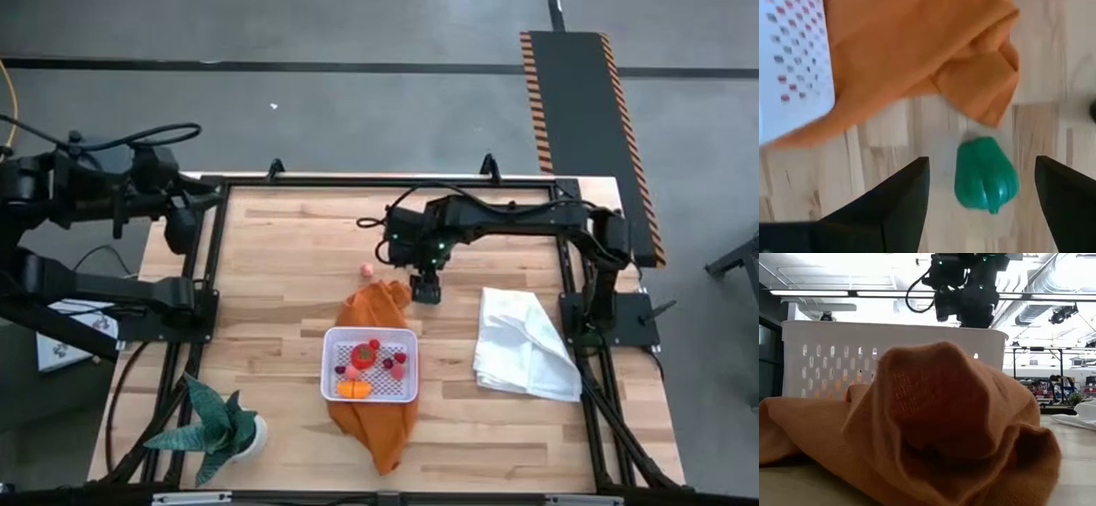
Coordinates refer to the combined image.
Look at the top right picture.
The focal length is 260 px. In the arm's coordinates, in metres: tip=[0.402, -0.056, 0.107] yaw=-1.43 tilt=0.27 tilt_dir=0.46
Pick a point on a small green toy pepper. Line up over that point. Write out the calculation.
Small green toy pepper: pixel (986, 174)
Where the gripper would land: (985, 130)
Error right in the picture ≈ 0.000 m
Error up in the picture ≈ -0.026 m
Picture right, in the arm's axes = (cos(yaw), sin(yaw)) = (cos(-1.43), sin(-1.43)) = (0.140, -0.990)
Picture up, in the arm's axes = (-sin(yaw), cos(yaw)) = (0.990, 0.140)
Move = error right × picture right + error up × picture up = 0.000 × (0.140, -0.990) + (-0.026) × (0.990, 0.140) = (-0.026, -0.004) m
New position = tip + move = (0.402, -0.056) + (-0.026, -0.004) = (0.376, -0.060) m
Distance to move = √((-0.026)² + (-0.004)²) = 0.026 m
Lined up before moving (within 0.02 m)? 0.026 ≥ 0.02, so no
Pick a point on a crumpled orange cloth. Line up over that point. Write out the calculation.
Crumpled orange cloth: pixel (915, 32)
Where the gripper would land: (985, 130)
Error right in the picture ≈ -0.053 m
Error up in the picture ≈ 0.076 m
Picture right, in the arm's axes = (cos(yaw), sin(yaw)) = (cos(-1.43), sin(-1.43)) = (0.140, -0.990)
Picture up, in the arm's axes = (-sin(yaw), cos(yaw)) = (0.990, 0.140)
Move = error right × picture right + error up × picture up = -0.053 × (0.140, -0.990) + 0.076 × (0.990, 0.140) = (0.068, 0.063) m
New position = tip + move = (0.402, -0.056) + (0.068, 0.063) = (0.470, 0.007) m
Distance to move = √(0.068² + 0.063²) = 0.093 m
Lined up before moving (within 0.02 m)? 0.093 ≥ 0.02, so no
